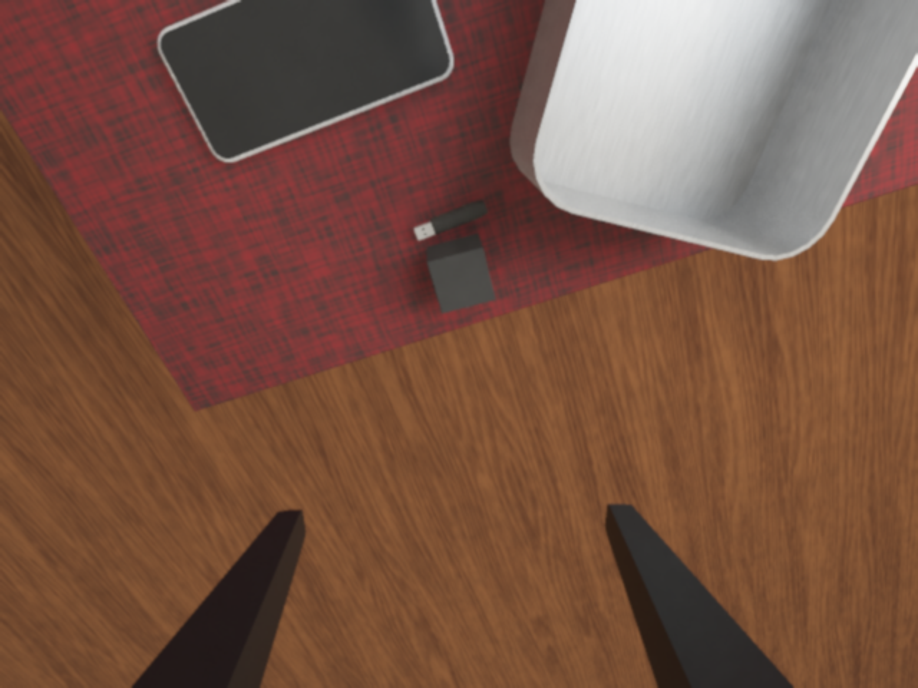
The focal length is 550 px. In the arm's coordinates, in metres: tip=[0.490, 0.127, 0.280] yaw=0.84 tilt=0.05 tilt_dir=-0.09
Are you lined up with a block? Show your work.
Block: at (459, 273)
Going straight down, the gripper lands at: (438, 232)
Offset right in the picture ≈ 0.012 m
Offset up in the picture ≈ -0.020 m
Picture right, in the arm's axes = (cos(yaw), sin(yaw)) = (cos(0.84), sin(0.84)) = (0.667, 0.745)
Picture up, in the arm's axes = (-sin(yaw), cos(yaw)) = (-0.745, 0.667)
Move = offset right × picture right + offset up × picture up = 0.012 × (0.667, 0.745) + (-0.020) × (-0.745, 0.667) = (0.023, -0.004) m
Goal = tip + move = (0.490, 0.127) + (0.023, -0.004) = (0.513, 0.123) m
Distance to move = √(0.023² + (-0.004)²) = 0.023 m
Lined up (within 0.02 m)? 0.023 ≥ 0.02, so no
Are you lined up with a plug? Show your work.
Plug: at (452, 220)
Going straight down, the gripper lands at: (438, 232)
Offset right in the picture ≈ 0.009 m
Offset up in the picture ≈ 0.008 m
Picture right, in the arm's axes = (cos(yaw), sin(yaw)) = (cos(0.84), sin(0.84)) = (0.667, 0.745)
Picture up, in the arm's axes = (-sin(yaw), cos(yaw)) = (-0.745, 0.667)
Move = offset right × picture right + offset up × picture up = 0.009 × (0.667, 0.745) + 0.008 × (-0.745, 0.667) = (0.000, 0.012) m
Goal = tip + move = (0.490, 0.127) + (0.000, 0.012) = (0.490, 0.139) m
Distance to move = √(0.000² + 0.012²) = 0.012 m
Lined up (within 0.02 m)? 0.012 < 0.02, so yes
